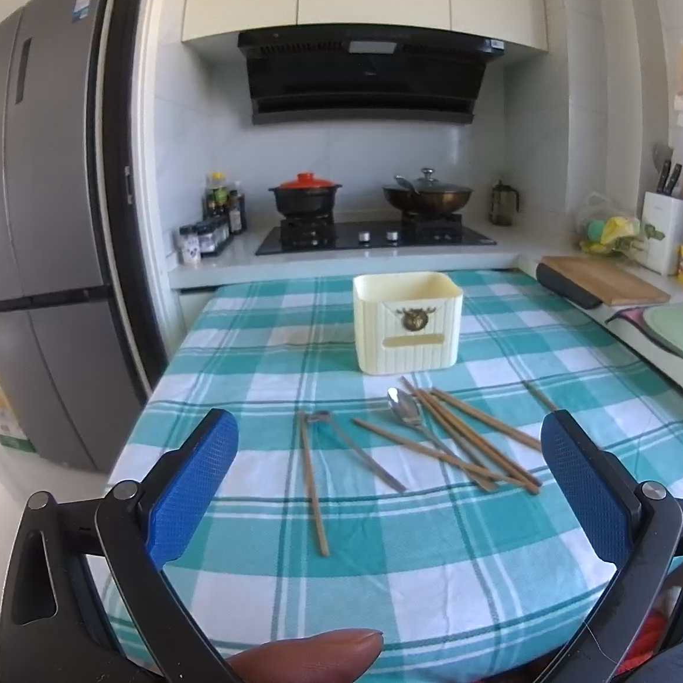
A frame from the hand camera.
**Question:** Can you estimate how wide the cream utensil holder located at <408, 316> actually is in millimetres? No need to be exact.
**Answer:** Around 160 millimeters.

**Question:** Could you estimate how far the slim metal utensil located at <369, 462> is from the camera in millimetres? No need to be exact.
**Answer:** Around 395 millimeters.

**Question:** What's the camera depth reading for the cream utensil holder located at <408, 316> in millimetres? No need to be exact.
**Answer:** Around 527 millimeters.

